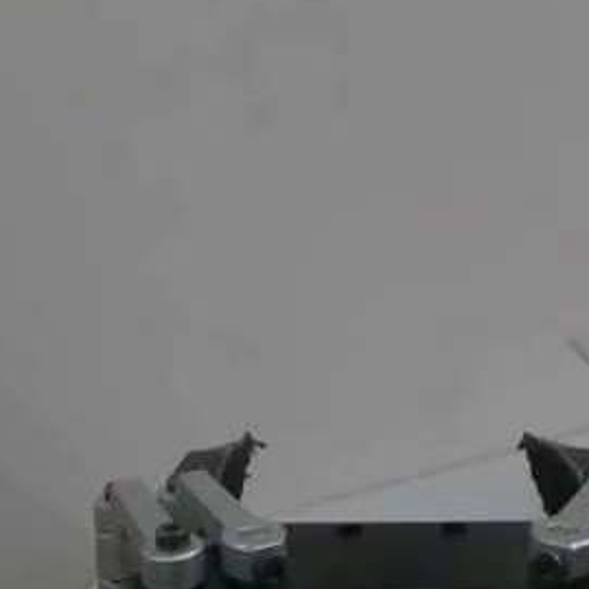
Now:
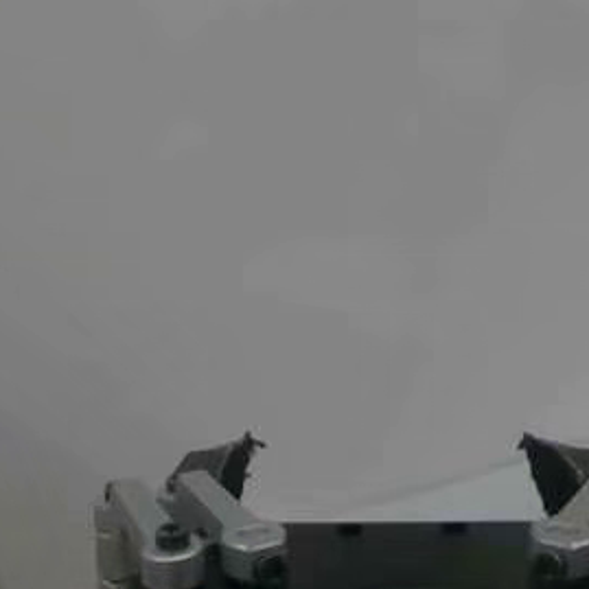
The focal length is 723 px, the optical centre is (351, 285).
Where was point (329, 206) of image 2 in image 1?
[251, 204]
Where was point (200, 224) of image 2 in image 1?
[115, 217]
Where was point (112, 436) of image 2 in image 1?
[17, 438]
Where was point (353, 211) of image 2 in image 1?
[276, 209]
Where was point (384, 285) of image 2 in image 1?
[306, 287]
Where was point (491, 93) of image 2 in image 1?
[420, 94]
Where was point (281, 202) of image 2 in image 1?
[201, 197]
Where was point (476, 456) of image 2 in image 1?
[398, 465]
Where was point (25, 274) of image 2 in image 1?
out of view
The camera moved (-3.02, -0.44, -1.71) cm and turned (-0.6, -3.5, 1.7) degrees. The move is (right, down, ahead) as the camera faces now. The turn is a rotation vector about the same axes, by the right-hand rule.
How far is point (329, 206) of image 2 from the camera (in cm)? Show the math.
Same point in image 1: (251, 204)
Lens distortion: small
With the camera's turn undone = (251, 204) rotated by (0.6, 3.5, -1.7) degrees = (293, 199)
Parallax in x = 293 − 329 = -36 px
Pixels from centre = 293 − 351 = -58 px
Depth = (focal length × move right − pixels from centre × move ahead) / parallax = (723 × (-3.02) − (-58) × (-1.71)) / (-36) = (-2183.46 − 99.18) / (-36) = -2282.64 / (-36) = 63.4 cm
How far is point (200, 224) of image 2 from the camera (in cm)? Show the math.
Same point in image 1: (115, 217)
Lens distortion: small
With the camera's turn undone = (115, 217) rotated by (0.6, 3.5, -1.7) degrees = (161, 217)
Parallax in x = 161 − 200 = -39 px
Pixels from centre = 161 − 351 = -190 px
Depth = (focal length × move right − pixels from centre × move ahead) / parallax = (723 × (-3.02) − (-190) × (-1.71)) / (-39) = (-2183.46 − 324.9) / (-39) = -2508.36 / (-39) = 64.3 cm
